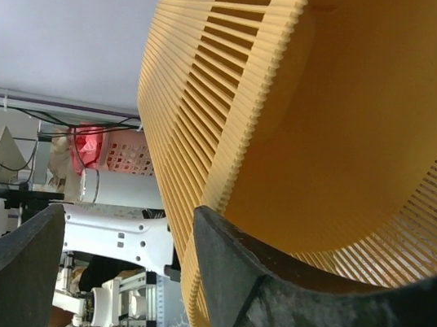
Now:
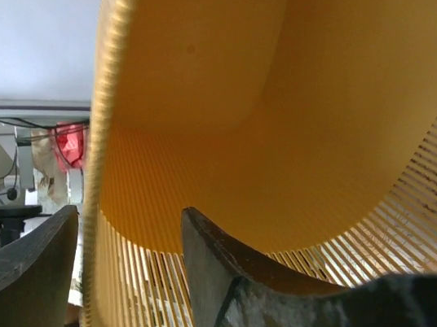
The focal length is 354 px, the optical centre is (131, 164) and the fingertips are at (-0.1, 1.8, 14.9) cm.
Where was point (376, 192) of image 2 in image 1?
[388, 208]
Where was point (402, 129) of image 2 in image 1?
[412, 156]
